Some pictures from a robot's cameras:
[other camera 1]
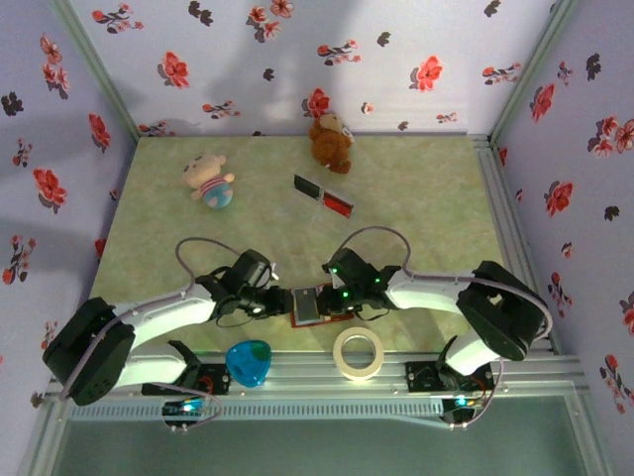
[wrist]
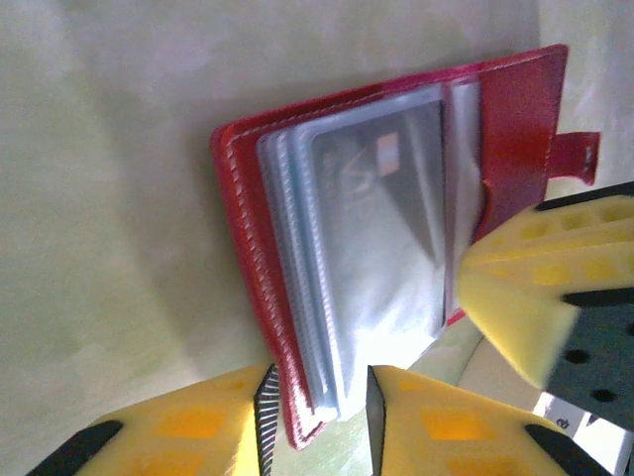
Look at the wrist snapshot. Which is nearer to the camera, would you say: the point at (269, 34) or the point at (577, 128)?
point at (269, 34)

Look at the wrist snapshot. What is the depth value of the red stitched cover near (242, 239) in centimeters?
9.4

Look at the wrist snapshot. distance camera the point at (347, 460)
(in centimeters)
16.0

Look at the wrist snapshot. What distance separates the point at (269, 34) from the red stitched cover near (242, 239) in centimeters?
5.0

